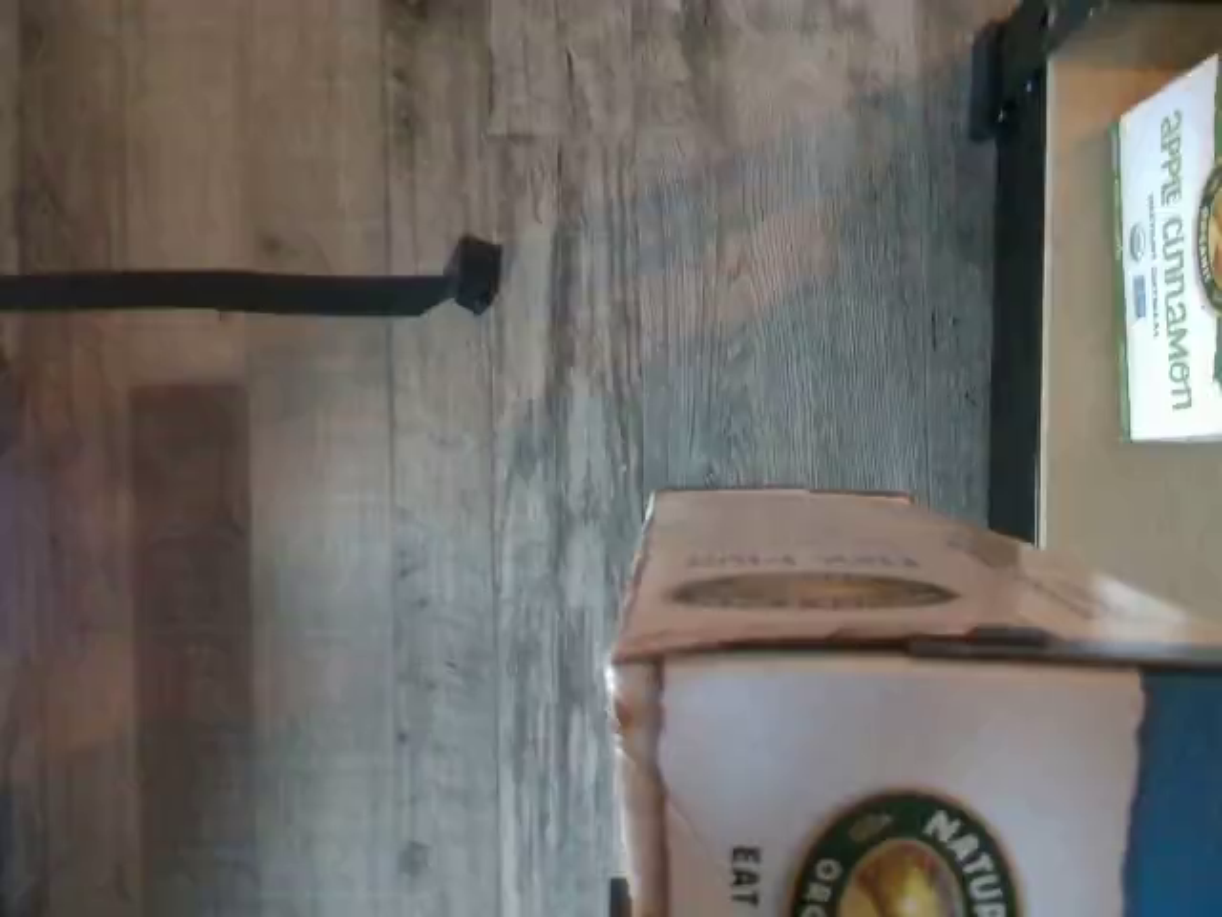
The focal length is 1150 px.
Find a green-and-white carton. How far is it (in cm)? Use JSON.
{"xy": [1165, 144], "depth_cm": 40.6}
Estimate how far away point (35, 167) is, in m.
0.542
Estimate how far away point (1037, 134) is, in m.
0.464
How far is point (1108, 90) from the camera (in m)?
0.451
